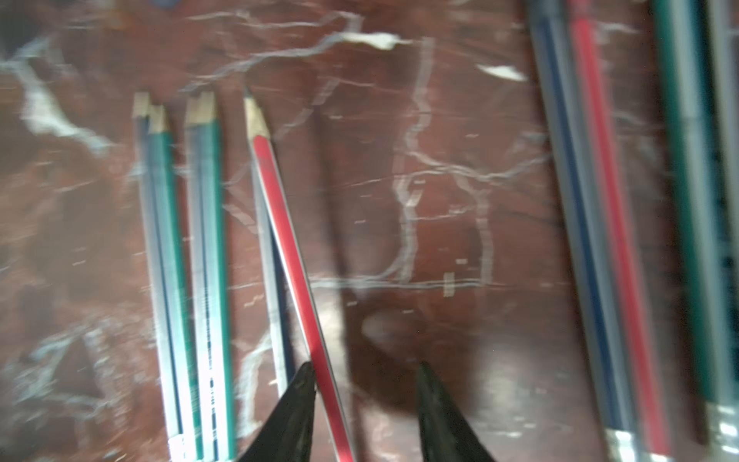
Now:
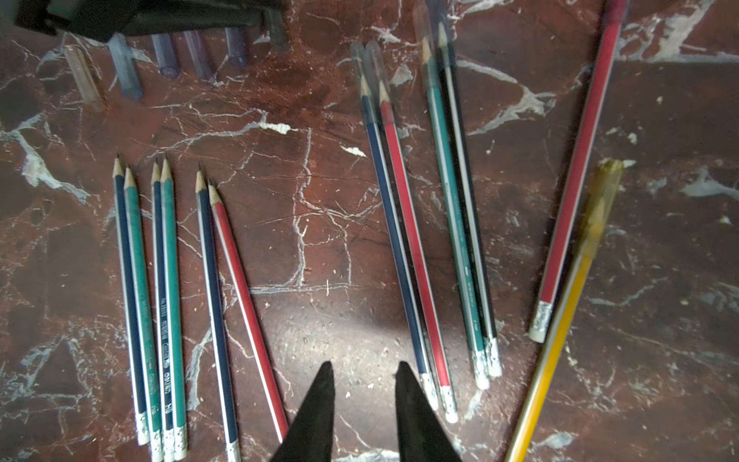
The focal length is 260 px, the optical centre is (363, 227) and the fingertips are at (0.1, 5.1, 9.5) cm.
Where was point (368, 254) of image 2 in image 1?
[520, 237]
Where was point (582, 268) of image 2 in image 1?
out of view
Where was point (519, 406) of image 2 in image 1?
out of view
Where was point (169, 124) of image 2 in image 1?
[213, 43]
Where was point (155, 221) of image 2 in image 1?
[192, 180]
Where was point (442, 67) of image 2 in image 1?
out of view
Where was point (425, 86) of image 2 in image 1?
out of view
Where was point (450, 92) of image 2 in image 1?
out of view
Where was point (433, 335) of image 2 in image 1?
[641, 369]
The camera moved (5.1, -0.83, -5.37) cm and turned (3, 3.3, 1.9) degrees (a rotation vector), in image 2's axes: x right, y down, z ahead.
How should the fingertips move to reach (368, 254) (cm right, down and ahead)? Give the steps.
Match in image 1: (520, 237)
Lens distortion: small
Without the rotation = (520, 237) rotated by (-3, -3.3, -1.9) degrees = (501, 245)
Disparity in x = 501 - 368 = 133 px
Pixels from centre = 501 - 363 = 138 px
Depth = (focal length * move right - pixels from centre * move ahead) / disparity = (260 * 5.1 - 138 * (-5.37)) / 133 = (1326 - (-741.06)) / 133 = 2067.06 / 133 = 15.5 cm
Right of the camera = (x - centre x) * depth / focal length = (368 - 363) * 15.5 / 260 = 0.3 cm
Down from the camera = (y - centre y) * depth / focal length = (254 - 227) * 15.5 / 260 = 1.6 cm
From the fingertips = (right, down, depth) - fingertips = (0.3, 1.6, 15.5) - (0.1, 5.1, 9.5) = (0.2, -3.5, 6.0) cm
Between the fingers? no
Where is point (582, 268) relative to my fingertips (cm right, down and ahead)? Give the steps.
Match in image 1: out of view, so can't triangulate
Depth: about 13.1 cm
Right of the camera: about 11.1 cm
Down from the camera: about 1.9 cm
From the fingertips = (right, down, depth) - fingertips = (11.1, 1.9, 13.1) - (0.1, 5.1, 9.5) = (11.0, -3.2, 3.6) cm
Between the fingers? no
